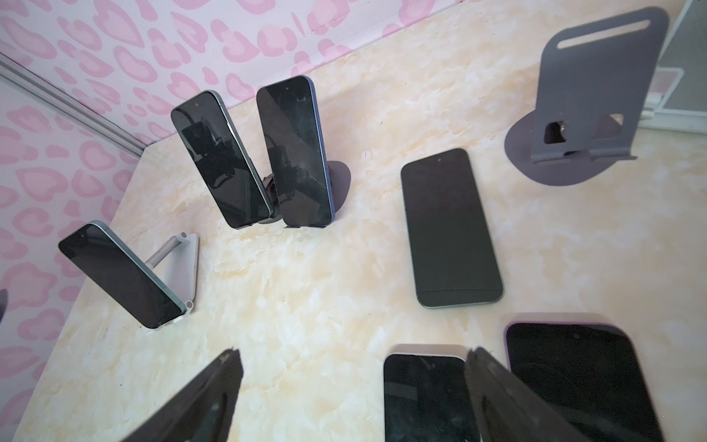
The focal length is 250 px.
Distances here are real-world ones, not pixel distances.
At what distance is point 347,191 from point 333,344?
6.48 inches

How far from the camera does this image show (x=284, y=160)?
0.28m

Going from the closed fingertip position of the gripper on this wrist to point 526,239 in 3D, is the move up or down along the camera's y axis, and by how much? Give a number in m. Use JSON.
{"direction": "up", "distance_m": 0.036}

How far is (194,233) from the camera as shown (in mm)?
421

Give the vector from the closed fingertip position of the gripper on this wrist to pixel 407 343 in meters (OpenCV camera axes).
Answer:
(0.051, 0.051, 0.126)

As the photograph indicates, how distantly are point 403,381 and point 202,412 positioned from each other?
0.17 m

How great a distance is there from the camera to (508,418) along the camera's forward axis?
6.7cm

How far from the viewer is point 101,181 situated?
25.30 inches

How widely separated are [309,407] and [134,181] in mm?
674

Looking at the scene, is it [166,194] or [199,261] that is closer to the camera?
[199,261]

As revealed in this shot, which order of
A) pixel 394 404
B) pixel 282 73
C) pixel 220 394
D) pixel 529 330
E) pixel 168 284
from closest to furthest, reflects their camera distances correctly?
pixel 220 394, pixel 529 330, pixel 394 404, pixel 168 284, pixel 282 73

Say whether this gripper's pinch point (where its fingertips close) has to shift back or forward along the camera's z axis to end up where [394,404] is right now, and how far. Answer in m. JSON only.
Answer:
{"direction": "forward", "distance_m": 0.106}

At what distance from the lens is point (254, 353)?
0.28m

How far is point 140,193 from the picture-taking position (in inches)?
22.49

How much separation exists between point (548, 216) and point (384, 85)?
0.26 meters

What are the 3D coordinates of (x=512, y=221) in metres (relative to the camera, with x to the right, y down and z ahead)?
(0.143, 0.000, 0.221)

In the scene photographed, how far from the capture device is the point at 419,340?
8.55 inches

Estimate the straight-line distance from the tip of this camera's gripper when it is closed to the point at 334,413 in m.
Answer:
0.17

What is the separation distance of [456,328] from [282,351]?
0.591 feet

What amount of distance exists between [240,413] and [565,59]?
400 mm

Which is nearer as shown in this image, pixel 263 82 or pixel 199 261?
pixel 199 261

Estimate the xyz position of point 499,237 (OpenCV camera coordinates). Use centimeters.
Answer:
(13.1, 1.3, 22.0)

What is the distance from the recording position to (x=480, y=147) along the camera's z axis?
0.853 feet

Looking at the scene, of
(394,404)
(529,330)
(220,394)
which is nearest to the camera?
(220,394)

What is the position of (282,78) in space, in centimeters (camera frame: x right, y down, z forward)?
(-14.1, -27.7, 51.2)

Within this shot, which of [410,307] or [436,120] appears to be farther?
[436,120]

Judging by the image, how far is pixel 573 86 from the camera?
16.8 cm
